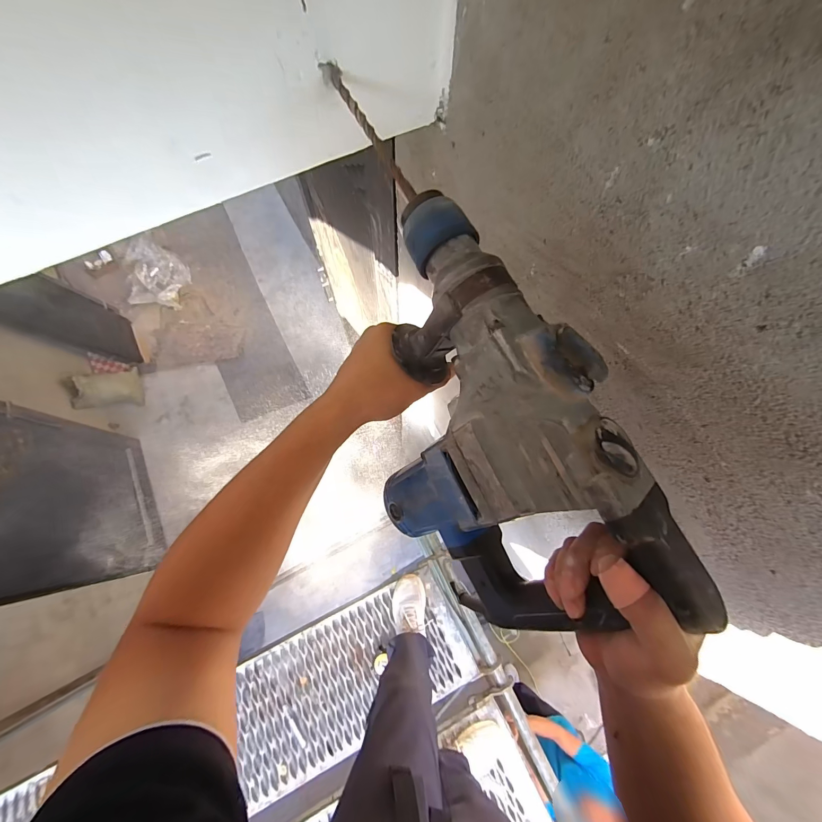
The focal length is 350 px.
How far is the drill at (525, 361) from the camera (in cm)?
31.0
